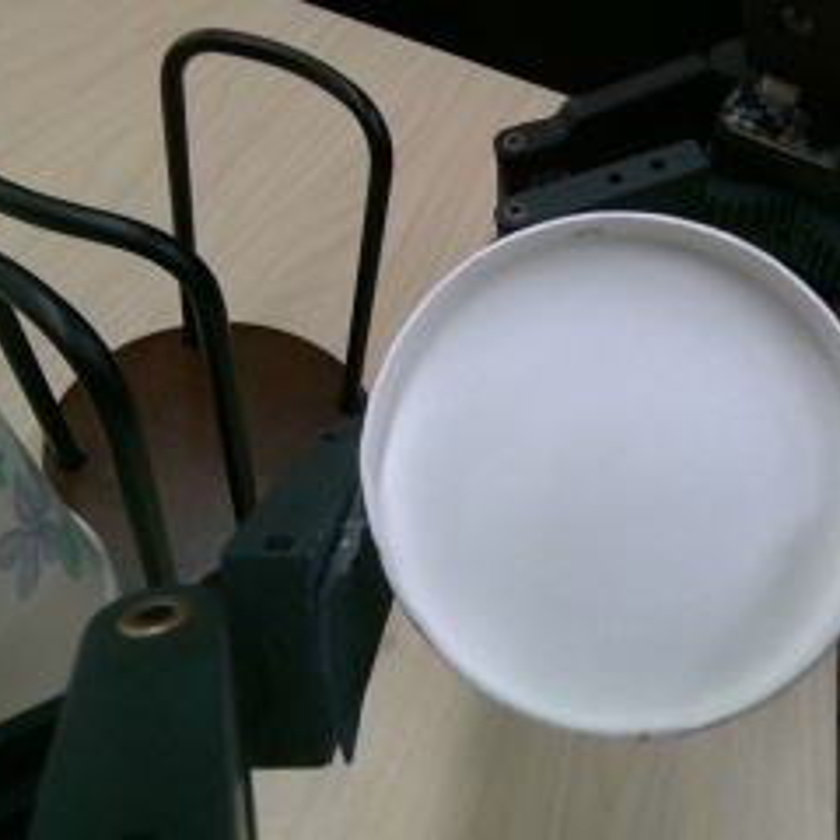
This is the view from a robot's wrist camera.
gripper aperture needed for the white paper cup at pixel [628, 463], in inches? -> 2.1
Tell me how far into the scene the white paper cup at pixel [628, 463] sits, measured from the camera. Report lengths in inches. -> 3.2
